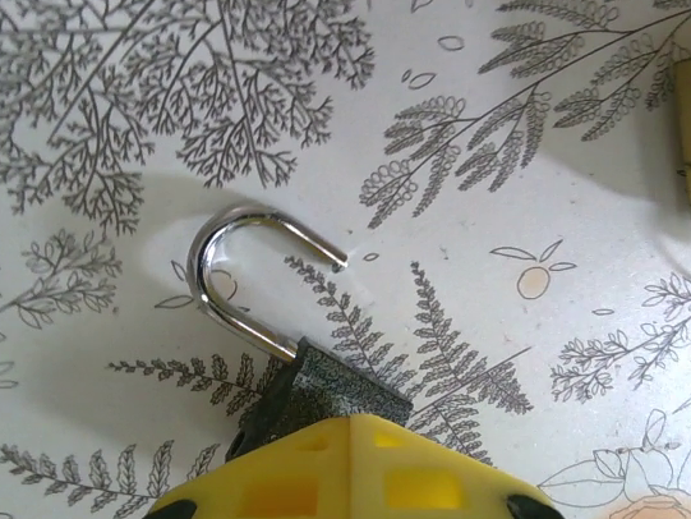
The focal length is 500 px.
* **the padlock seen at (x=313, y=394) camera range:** 0.10 m
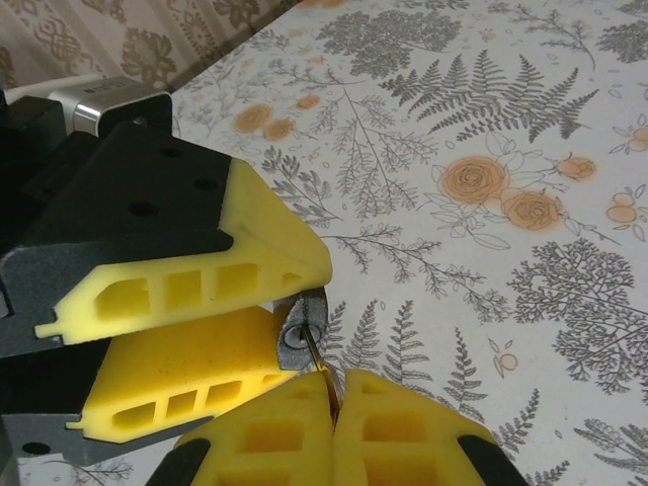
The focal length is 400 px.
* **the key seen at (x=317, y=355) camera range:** 0.11 m
